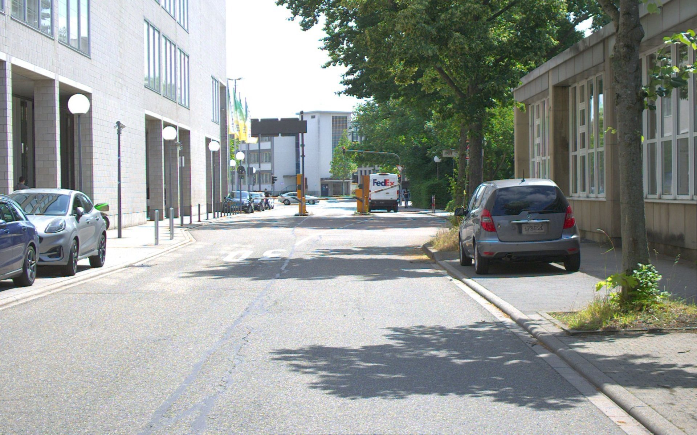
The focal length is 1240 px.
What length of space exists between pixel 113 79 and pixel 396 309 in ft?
101

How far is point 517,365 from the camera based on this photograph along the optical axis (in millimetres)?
10641

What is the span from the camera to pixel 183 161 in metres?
64.2

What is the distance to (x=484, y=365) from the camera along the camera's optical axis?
10.6m

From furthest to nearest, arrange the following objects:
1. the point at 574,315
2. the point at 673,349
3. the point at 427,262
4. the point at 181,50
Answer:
the point at 181,50 > the point at 427,262 > the point at 574,315 > the point at 673,349

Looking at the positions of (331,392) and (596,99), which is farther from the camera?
(596,99)

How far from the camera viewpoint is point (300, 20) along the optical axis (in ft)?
195

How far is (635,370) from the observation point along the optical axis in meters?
10.1

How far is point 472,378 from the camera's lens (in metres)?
10.1

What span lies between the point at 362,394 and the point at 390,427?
115cm

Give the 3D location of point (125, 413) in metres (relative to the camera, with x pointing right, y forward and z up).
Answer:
(-1.50, 8.46, -1.35)

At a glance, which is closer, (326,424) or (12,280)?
(326,424)

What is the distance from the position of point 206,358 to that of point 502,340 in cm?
305

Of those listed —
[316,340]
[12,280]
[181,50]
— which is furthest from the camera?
[181,50]

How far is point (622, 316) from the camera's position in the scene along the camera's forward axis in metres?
12.5

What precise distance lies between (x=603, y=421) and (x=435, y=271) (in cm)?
1458

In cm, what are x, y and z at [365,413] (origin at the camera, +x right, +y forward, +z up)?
(13, 842, -135)

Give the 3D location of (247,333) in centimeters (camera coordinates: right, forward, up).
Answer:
(-103, 1297, -125)

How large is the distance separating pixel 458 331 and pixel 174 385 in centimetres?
429

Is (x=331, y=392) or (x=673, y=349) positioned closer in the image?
(x=331, y=392)

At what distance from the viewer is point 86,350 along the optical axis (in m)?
11.8

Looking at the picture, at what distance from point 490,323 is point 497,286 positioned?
15.3 ft

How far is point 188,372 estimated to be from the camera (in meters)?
10.2
